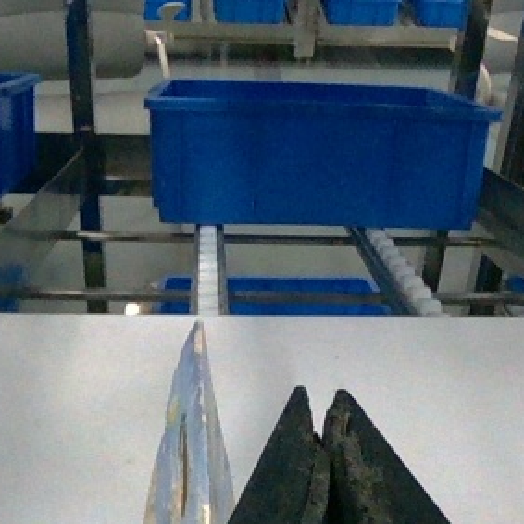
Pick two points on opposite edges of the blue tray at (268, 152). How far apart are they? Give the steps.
Actual size: about 43.2 cm
Edges: (153, 150), (482, 158)
Size in the image = sqrt((482 - 153)^2 + (158 - 150)^2) = 329 px
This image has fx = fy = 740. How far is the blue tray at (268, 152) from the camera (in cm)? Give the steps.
Depth = focal length * actual size / size in the image = 740 * 43.2 / 329 = 97.2 cm
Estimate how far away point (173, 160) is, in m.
0.96
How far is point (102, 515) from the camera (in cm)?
41.4
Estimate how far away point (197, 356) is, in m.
0.29
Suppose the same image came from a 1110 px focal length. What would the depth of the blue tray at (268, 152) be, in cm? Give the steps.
Depth = focal length * actual size / size in the image = 1110 * 43.2 / 329 = 145.8 cm
